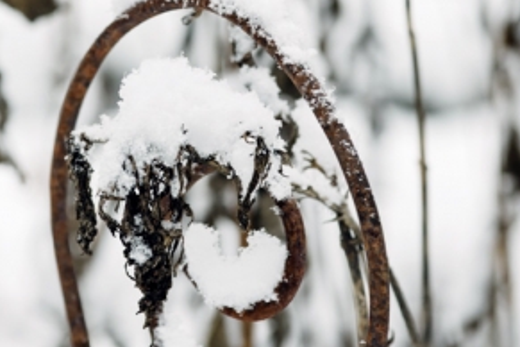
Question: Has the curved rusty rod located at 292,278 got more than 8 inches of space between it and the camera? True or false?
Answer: true

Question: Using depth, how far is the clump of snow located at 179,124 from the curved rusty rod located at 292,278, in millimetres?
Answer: ~63 millimetres

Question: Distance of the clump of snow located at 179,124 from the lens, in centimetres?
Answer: ~43.8 centimetres

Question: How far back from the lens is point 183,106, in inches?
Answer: ~17.4 inches

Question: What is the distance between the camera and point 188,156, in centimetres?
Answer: ~43.5 centimetres

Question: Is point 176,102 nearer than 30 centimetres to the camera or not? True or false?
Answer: false

